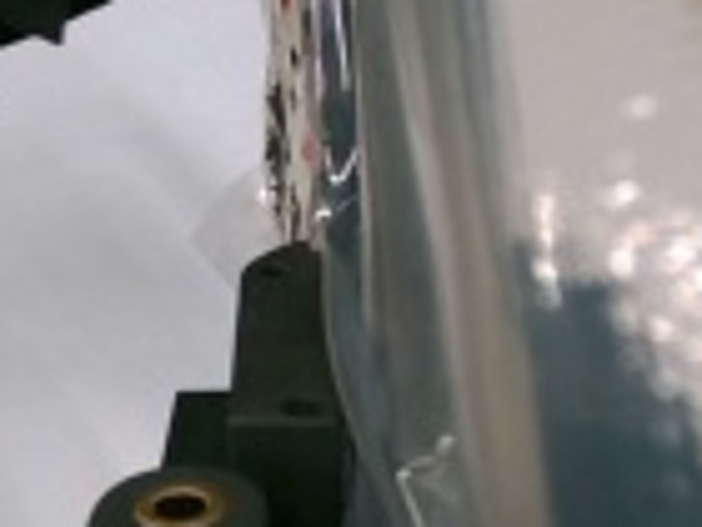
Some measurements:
what is distance of the spot at pixel (228, 87) to the camera
A rough figure will do.
570 mm.
Is the spot at pixel (233, 158) farther from the camera than the spot at pixel (178, 328), or is it the other way around?
The spot at pixel (233, 158).
How far is the spot at pixel (142, 188) to the spot at pixel (117, 388)? A rough figure will do.
125 mm.
what is distance of the spot at pixel (117, 388) to the camera
A rough figure will do.
431 mm.
